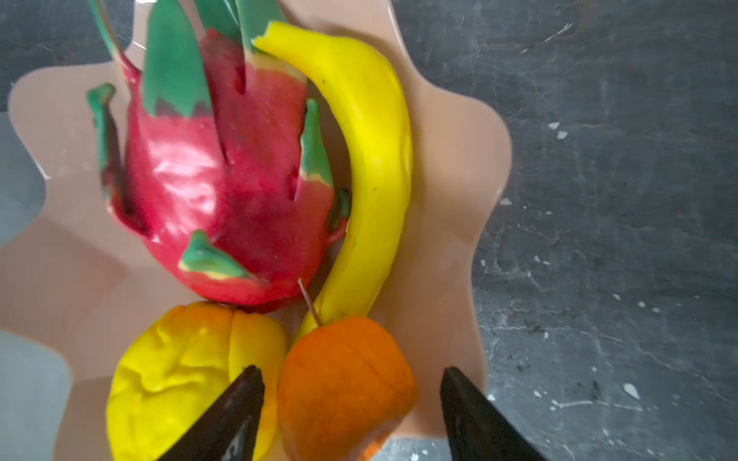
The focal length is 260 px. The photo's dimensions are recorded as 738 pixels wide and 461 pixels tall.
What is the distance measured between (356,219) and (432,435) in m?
0.087

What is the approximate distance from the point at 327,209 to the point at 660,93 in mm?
209

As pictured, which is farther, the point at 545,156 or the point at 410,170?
the point at 545,156

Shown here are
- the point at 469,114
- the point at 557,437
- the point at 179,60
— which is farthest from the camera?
the point at 557,437

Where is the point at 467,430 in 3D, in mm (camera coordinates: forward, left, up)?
(74, -31, -53)

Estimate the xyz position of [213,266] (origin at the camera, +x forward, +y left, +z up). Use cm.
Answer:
(8.4, 4.7, -1.1)

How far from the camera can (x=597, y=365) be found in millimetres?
151

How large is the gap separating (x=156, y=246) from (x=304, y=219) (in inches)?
2.14

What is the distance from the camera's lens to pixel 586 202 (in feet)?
0.512

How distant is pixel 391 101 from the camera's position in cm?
10.8

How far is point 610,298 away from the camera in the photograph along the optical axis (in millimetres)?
152

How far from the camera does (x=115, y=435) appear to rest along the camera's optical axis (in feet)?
0.299

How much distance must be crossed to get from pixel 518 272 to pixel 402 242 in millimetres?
85

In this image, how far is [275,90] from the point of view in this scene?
10.3cm

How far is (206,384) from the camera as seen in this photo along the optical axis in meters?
0.093

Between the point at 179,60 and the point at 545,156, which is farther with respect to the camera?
the point at 545,156

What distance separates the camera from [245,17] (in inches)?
3.84

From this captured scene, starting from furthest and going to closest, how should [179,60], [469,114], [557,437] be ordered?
[557,437] > [469,114] > [179,60]

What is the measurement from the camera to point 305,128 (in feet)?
0.359

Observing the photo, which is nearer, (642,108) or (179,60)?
(179,60)

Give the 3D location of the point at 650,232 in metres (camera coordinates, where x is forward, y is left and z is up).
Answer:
(0.151, -0.172, -0.001)

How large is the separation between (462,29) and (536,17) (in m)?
0.045

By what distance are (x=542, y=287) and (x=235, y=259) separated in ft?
0.559
